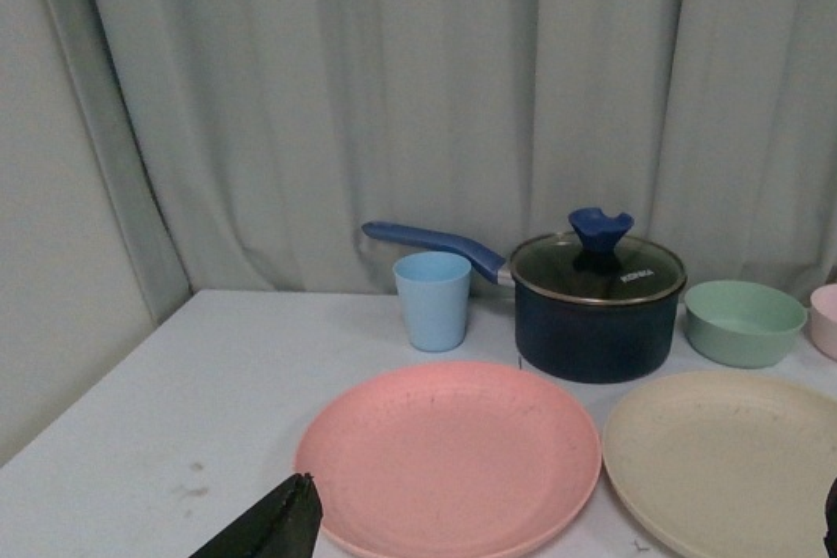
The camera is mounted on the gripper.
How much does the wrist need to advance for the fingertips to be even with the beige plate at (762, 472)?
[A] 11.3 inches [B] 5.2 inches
A
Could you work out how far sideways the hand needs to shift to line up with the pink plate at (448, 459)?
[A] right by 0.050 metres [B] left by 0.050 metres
B
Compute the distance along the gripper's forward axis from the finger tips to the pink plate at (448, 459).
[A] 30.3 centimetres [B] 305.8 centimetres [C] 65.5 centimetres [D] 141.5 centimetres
A
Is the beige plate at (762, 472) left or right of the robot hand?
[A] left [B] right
B
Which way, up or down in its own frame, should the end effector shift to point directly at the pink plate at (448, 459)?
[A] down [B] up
A
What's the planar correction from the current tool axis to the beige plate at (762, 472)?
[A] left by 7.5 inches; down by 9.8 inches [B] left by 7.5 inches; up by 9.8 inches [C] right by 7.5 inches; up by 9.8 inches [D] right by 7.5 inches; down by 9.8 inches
D
